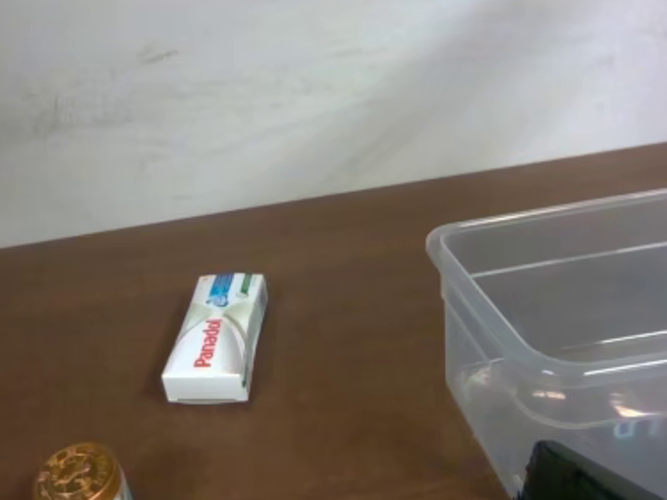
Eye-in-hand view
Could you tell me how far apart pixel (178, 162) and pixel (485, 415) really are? Just about 0.409 m.
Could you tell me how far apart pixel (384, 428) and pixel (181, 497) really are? Just about 0.119 m.
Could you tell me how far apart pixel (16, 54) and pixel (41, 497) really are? Just about 0.433 m.
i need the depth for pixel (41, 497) Pixel (41, 497) sits about 0.233 m away.
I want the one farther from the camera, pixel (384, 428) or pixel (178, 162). Looks like pixel (178, 162).
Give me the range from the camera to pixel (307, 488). Estimated at 0.294 m.
